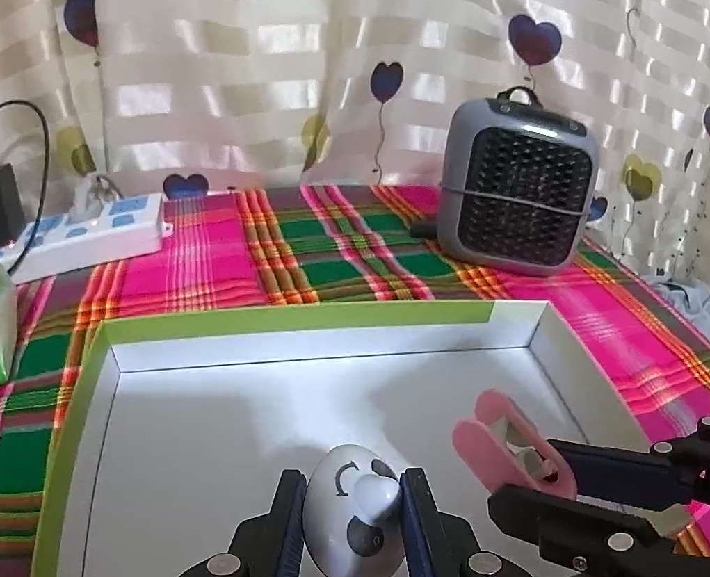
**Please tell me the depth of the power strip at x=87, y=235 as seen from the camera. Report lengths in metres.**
0.289 metres.

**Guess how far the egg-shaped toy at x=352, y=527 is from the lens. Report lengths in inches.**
3.8 inches.

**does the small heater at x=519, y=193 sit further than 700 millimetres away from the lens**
No.

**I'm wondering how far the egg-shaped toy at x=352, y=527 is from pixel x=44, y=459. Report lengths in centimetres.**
15.6 centimetres.

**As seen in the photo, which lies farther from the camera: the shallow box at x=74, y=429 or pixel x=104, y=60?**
Pixel x=104, y=60.

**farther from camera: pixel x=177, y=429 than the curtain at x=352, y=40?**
No.

